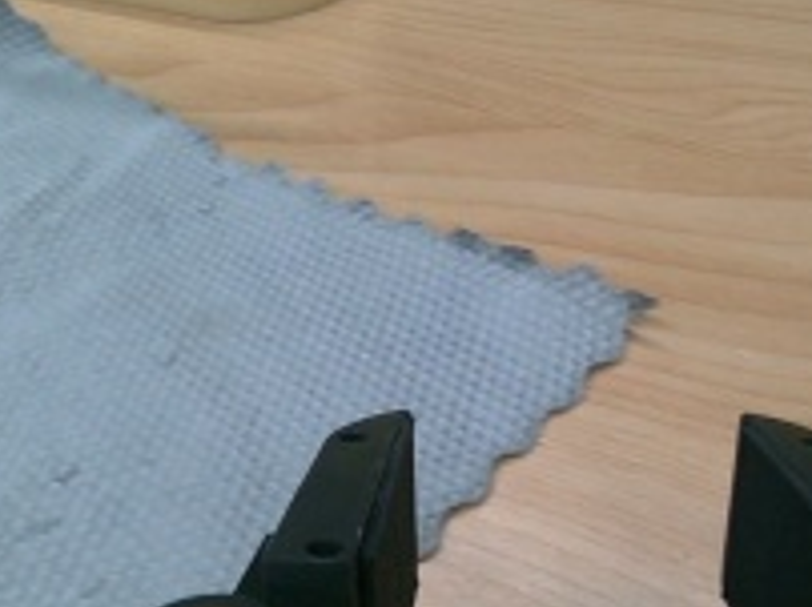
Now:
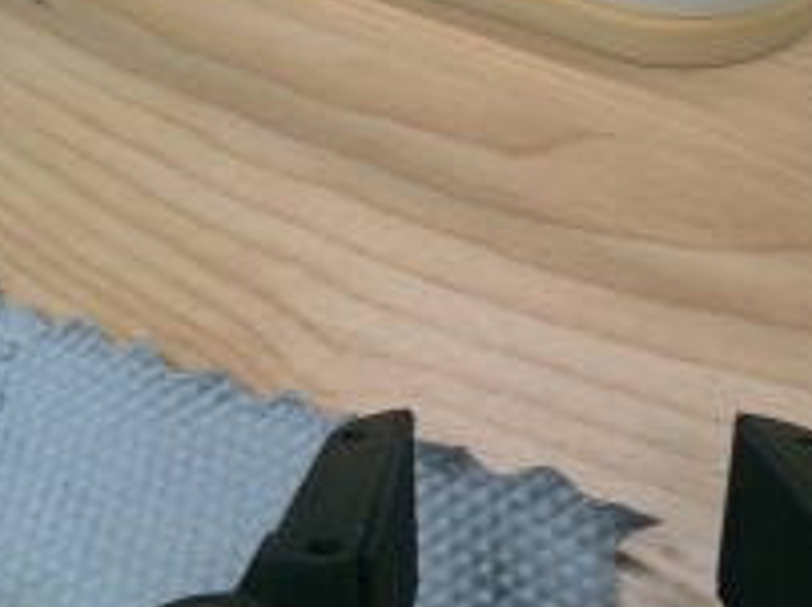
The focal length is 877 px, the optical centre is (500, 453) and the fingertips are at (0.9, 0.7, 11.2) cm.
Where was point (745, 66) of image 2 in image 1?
[305, 16]
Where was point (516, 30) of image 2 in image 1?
[144, 11]
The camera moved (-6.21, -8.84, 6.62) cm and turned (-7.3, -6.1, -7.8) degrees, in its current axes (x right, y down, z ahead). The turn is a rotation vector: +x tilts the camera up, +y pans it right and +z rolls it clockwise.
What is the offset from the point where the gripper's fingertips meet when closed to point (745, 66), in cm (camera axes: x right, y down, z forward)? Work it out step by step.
Match in image 1: (305, 16)
Lens distortion: small
Without the rotation = (305, 16) rotated by (7.3, 6.1, 7.8) degrees = (462, -144)
Disparity in x = 462 - 745 = -283 px
Pixels from centre = 462 - 500 = -38 px
Depth = (focal length × move right - pixels from centre × move ahead) / disparity = (877 × (-6.21) - (-38) × 6.62) / (-283) = (-5446.17 - (-251.56)) / (-283) = -5194.61 / (-283) = 18.4 cm
Right of the camera = (x - centre x) × depth / focal length = (745 - 500) × 18.4 / 877 = 5.1 cm
Down from the camera = (y - centre y) × depth / focal length = (66 - 453) × 18.4 / 877 = -8.1 cm
Offset = (right, down, depth) - fingertips = (5.1, -8.1, 18.4) - (0.9, 0.7, 11.2) = (4.2, -8.8, 7.2) cm
Between the fingers? no
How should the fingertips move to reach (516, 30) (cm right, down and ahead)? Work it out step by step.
Match in image 1: (144, 11)
Lens distortion: small
Without the rotation = (144, 11) rotated by (7.3, 6.1, 7.8) degrees = (298, -162)
Disparity in x = 298 - 516 = -218 px
Pixels from centre = 298 - 500 = -202 px
Depth = (focal length × move right - pixels from centre × move ahead) / disparity = (877 × (-6.21) - (-202) × 6.62) / (-218) = (-5446.17 - (-1337.24)) / (-218) = -4108.93 / (-218) = 18.8 cm
Right of the camera = (x - centre x) × depth / focal length = (516 - 500) × 18.8 / 877 = 0.3 cm
Down from the camera = (y - centre y) × depth / focal length = (30 - 453) × 18.8 / 877 = -9.1 cm
Offset = (right, down, depth) - fingertips = (0.3, -9.1, 18.8) - (0.9, 0.7, 11.2) = (-0.6, -9.8, 7.6) cm
Between the fingers? no
